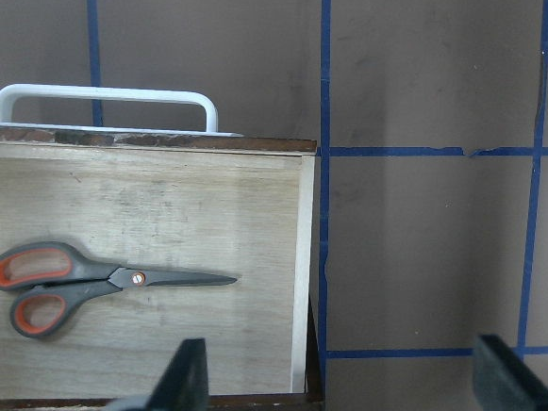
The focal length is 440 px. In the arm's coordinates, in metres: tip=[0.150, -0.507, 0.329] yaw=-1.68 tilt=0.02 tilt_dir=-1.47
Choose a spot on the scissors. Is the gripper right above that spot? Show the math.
Scissors: pixel (66, 279)
Spot straight below the gripper: (314, 242)
Error right in the image ≈ -0.203 m
Error up in the image ≈ -0.034 m
Image right, in the arm's axes = (cos(yaw), sin(yaw)) = (cos(-1.68), sin(-1.68)) = (-0.109, -0.994)
Image up, in the arm's axes = (-sin(yaw), cos(yaw)) = (0.994, -0.109)
Move = error right × image right + error up × image up = -0.203 × (-0.109, -0.994) + (-0.034) × (0.994, -0.109) = (-0.012, 0.205) m
New position = tip + move = (0.150, -0.507) + (-0.012, 0.205) = (0.138, -0.302) m
Distance to move = √((-0.012)² + 0.205²) = 0.205 m
Lined up (within 0.02 m)? 0.205 ≥ 0.02, so no
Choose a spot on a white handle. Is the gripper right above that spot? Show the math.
White handle: pixel (11, 92)
Spot straight below the gripper: (314, 242)
Error right in the image ≈ -0.226 m
Error up in the image ≈ 0.116 m
Image right, in the arm's axes = (cos(yaw), sin(yaw)) = (cos(-1.68), sin(-1.68)) = (-0.109, -0.994)
Image up, in the arm's axes = (-sin(yaw), cos(yaw)) = (0.994, -0.109)
Move = error right × image right + error up × image up = -0.226 × (-0.109, -0.994) + 0.116 × (0.994, -0.109) = (0.140, 0.212) m
New position = tip + move = (0.150, -0.507) + (0.140, 0.212) = (0.290, -0.295) m
Distance to move = √(0.140² + 0.212²) = 0.254 m
Lined up (within 0.02 m)? 0.254 ≥ 0.02, so no
